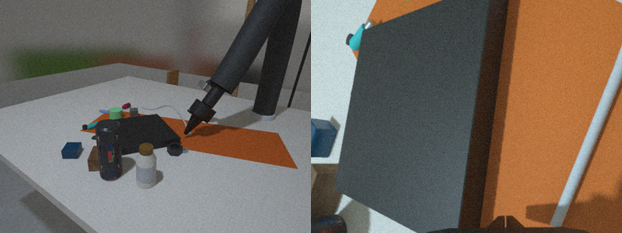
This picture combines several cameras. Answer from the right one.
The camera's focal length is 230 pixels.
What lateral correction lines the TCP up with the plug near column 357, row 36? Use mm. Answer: left: 193
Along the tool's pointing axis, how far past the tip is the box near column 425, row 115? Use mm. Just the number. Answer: 43
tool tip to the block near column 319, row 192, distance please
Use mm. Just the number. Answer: 264
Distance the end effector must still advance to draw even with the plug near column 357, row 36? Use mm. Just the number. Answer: 154
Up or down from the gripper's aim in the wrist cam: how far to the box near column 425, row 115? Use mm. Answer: up: 69
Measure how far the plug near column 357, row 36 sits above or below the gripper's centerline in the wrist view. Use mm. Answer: up: 180
